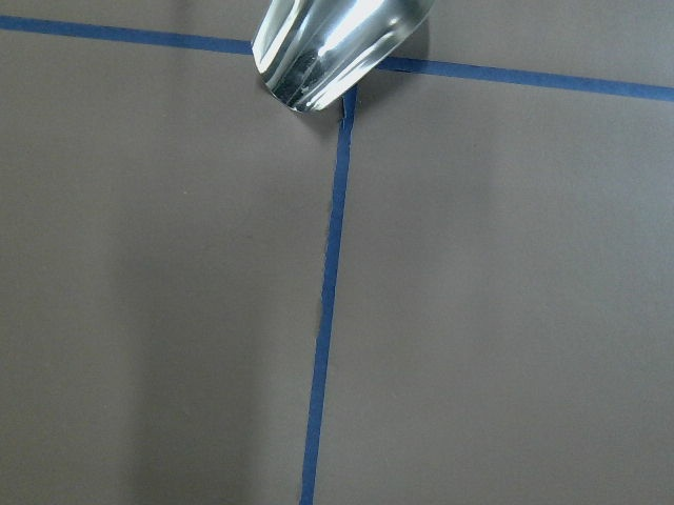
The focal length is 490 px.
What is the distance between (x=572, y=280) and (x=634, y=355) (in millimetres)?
73

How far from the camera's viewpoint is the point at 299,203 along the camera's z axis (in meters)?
0.360

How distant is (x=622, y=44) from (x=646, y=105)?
0.048 m

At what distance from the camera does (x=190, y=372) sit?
14.22 inches

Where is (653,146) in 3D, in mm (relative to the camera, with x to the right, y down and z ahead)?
(234, -77, 360)

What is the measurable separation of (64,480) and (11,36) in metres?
0.333

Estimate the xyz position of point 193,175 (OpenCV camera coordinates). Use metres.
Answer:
(-0.107, -0.056, 0.360)

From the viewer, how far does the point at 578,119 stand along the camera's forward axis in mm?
360

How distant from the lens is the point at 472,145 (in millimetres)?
360

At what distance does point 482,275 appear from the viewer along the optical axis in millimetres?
361

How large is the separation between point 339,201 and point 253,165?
69mm

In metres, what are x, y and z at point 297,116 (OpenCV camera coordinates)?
(-0.030, -0.100, 0.359)

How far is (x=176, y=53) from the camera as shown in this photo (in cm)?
35.9

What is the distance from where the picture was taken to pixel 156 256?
360 mm

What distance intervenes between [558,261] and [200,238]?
0.871 ft

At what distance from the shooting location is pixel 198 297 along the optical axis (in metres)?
0.361

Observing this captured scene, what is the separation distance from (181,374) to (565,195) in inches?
12.33

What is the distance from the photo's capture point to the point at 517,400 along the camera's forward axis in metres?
0.362
